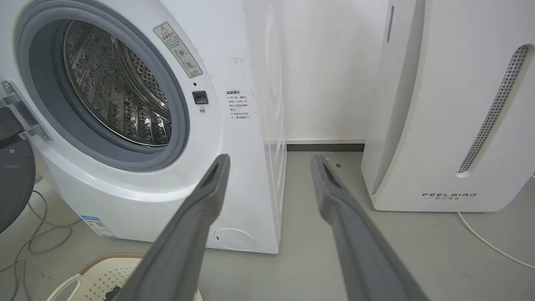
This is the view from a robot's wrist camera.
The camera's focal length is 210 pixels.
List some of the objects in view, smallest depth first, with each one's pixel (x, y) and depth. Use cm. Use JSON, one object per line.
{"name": "white air purifier", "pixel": [452, 126], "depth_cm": 44.4}
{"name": "white laundry basket", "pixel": [100, 276], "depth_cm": 48.3}
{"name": "white washing machine", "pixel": [123, 108], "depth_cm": 67.8}

